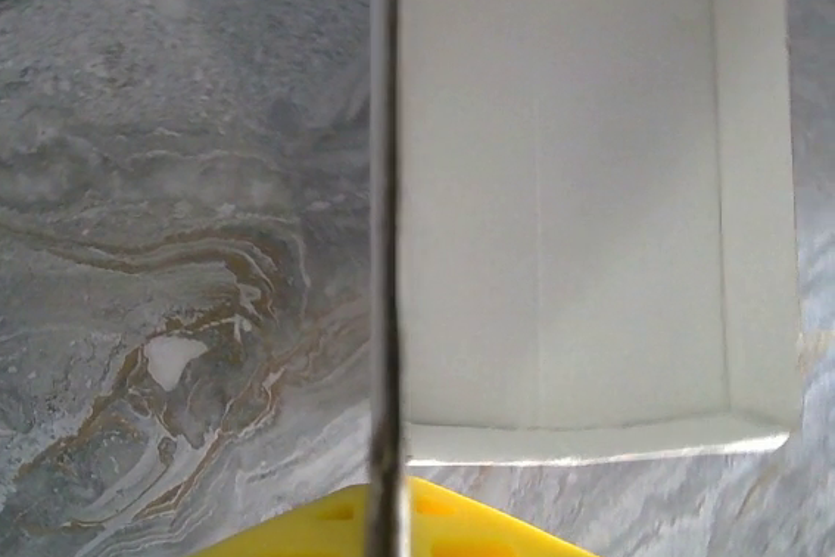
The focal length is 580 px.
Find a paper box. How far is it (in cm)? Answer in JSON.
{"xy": [555, 208], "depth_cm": 22.5}
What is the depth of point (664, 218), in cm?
23.4
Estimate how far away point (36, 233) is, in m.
0.20
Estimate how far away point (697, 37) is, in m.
0.24
